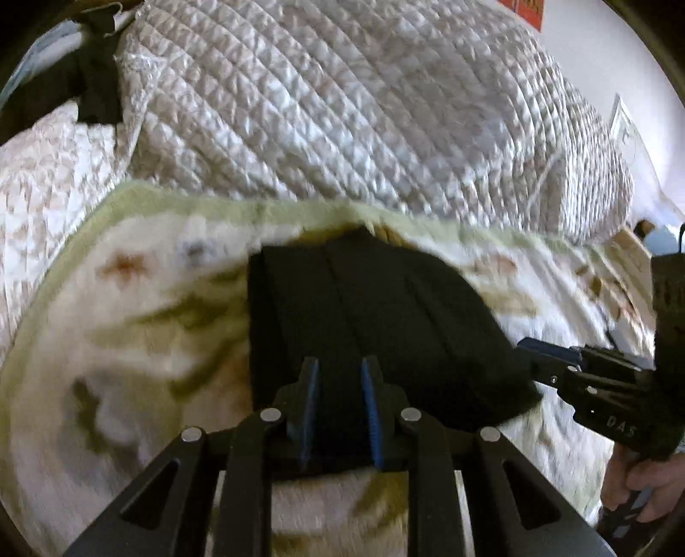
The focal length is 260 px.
Question: Work out how far the spot at pixel x=397, y=480 is from the spot at pixel x=288, y=256. Give it in centimetres. No need to be exact. Answer in JSON.
Answer: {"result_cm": 18}

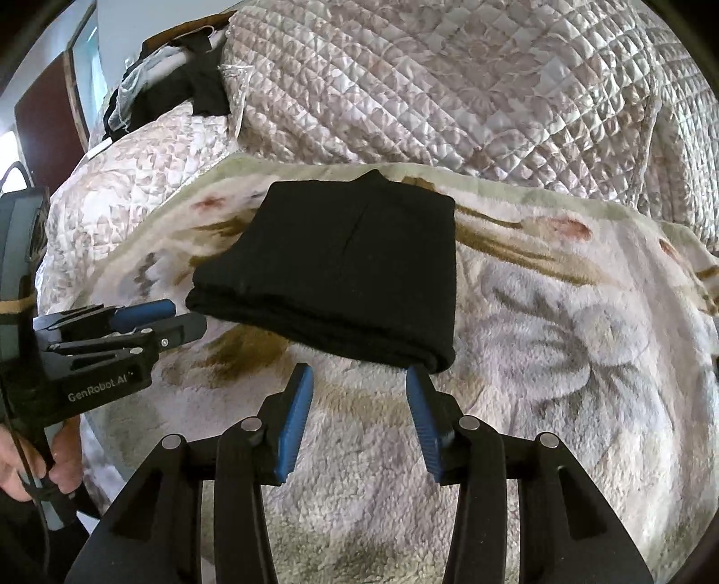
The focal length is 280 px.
Question: Work out how far the spot at pixel x=568, y=364 is from the spot at pixel x=525, y=450. Give it in centimetres. No need to be exact. Answer in JSON.
Answer: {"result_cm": 12}

